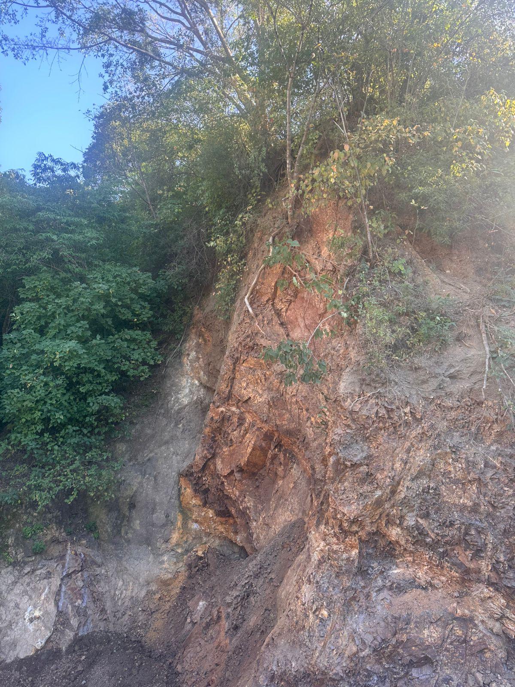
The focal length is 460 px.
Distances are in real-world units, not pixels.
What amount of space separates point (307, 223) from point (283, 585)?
524cm

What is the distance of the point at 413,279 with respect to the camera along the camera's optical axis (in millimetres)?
6383

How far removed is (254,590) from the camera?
6.09m

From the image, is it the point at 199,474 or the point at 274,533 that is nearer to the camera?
the point at 274,533

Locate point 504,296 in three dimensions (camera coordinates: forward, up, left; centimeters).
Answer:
(596, 62, -321)

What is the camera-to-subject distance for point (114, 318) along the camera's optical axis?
30.3ft

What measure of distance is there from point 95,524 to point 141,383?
2.70 m

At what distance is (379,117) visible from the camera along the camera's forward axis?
639 centimetres

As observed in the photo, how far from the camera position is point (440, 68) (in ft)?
23.3

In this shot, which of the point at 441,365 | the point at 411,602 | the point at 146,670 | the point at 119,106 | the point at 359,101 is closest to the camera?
the point at 411,602

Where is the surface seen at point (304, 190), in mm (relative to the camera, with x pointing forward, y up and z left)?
(6859, 2292, -704)

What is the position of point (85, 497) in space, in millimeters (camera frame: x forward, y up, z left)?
(8008, -2683, 3013)

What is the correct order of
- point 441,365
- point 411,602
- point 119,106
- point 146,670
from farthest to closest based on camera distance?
point 119,106 > point 146,670 > point 441,365 > point 411,602

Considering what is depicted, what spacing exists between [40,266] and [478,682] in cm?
907

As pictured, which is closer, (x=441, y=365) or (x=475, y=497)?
(x=475, y=497)

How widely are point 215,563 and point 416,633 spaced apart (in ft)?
13.0

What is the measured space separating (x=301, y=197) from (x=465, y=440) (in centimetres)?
455

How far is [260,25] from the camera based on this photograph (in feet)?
27.1

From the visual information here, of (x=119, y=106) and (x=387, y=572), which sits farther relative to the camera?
(x=119, y=106)

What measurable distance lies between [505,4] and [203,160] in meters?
5.35

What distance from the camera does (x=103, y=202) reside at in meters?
10.0

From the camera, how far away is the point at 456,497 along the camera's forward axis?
4629 millimetres

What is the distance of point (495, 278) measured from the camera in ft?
20.6
